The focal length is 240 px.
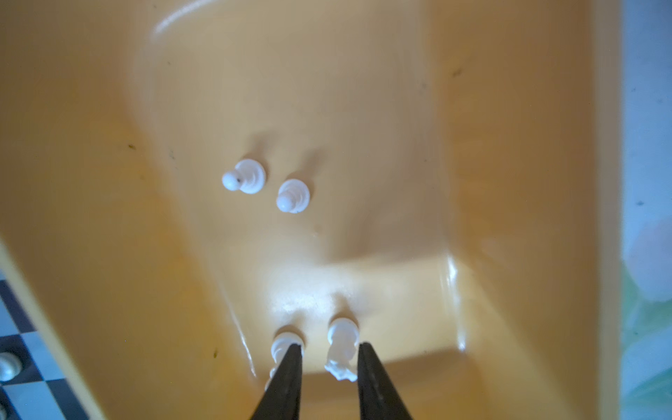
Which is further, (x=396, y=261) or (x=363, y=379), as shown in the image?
(x=396, y=261)

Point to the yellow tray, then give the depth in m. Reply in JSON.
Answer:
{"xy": [509, 145], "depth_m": 0.077}

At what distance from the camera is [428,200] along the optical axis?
118 mm

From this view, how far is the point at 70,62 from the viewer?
0.291ft

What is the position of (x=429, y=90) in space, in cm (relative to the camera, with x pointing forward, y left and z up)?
(10.5, -4.5, 5.5)

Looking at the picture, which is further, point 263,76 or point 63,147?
point 263,76

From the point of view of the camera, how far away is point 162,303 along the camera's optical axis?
10.8 cm

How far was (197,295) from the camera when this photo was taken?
12.6cm

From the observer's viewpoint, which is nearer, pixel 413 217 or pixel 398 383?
pixel 413 217

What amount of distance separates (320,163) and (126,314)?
0.099m

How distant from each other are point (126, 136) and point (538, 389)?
199 mm

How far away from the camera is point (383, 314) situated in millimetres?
135

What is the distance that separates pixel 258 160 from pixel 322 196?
3.6 centimetres

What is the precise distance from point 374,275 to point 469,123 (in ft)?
0.262

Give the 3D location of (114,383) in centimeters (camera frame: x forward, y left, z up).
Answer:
(8.4, 7.7, -5.4)

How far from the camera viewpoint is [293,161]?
11.7 cm

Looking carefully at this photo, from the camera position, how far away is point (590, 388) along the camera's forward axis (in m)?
0.069

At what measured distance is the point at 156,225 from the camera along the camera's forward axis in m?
0.113
